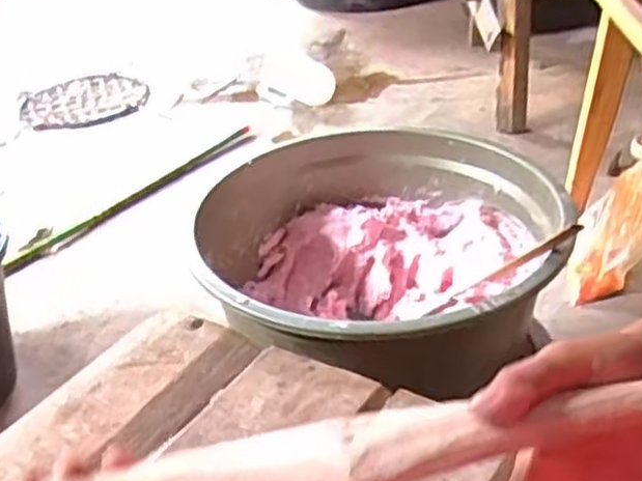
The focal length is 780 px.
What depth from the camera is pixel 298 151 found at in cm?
100.6

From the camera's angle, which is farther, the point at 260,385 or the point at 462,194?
the point at 462,194

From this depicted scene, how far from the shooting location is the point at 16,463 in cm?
61.8

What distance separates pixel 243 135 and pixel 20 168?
58.4 cm

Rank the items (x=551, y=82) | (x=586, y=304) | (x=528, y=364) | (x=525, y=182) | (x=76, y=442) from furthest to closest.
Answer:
(x=551, y=82)
(x=586, y=304)
(x=525, y=182)
(x=76, y=442)
(x=528, y=364)

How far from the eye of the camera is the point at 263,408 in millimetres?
649

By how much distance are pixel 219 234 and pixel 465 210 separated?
30.9cm

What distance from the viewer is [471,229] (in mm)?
949

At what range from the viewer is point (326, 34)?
227.7 cm

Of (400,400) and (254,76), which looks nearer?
(400,400)

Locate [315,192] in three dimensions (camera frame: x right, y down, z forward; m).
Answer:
(-0.007, -0.064, 1.033)

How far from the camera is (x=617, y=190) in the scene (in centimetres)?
127.2

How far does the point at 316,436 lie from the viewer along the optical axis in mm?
356

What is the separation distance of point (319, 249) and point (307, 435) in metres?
0.645

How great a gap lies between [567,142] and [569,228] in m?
1.001

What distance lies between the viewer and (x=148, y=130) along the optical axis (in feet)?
6.744

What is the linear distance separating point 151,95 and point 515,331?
144.5 centimetres

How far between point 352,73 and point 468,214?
1.138 metres

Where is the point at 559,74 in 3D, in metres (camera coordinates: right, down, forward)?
(0.598, -0.418, 1.962)

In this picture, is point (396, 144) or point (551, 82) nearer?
point (396, 144)

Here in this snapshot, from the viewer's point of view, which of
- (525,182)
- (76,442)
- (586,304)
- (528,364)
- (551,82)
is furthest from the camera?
(551,82)

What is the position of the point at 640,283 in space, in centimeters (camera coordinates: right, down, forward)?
(51.3, 6.9, 125.8)

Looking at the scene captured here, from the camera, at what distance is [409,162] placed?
1020mm
